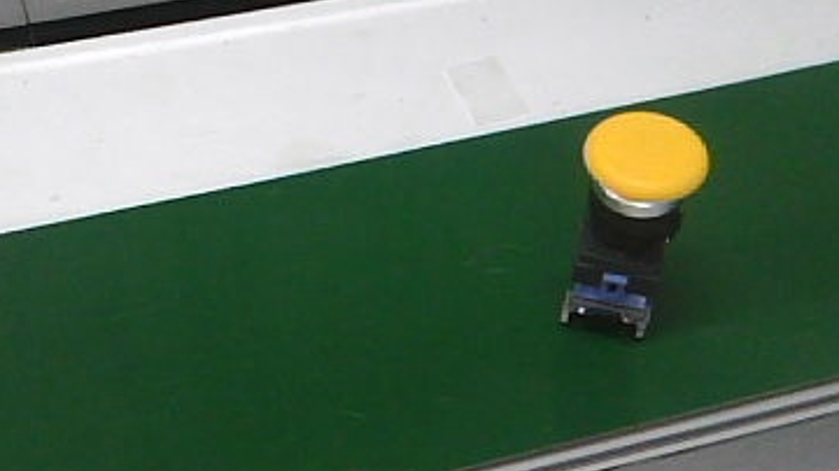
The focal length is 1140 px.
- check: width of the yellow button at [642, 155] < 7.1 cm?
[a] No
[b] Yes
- b
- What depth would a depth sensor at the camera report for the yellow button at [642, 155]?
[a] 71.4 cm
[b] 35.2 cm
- b
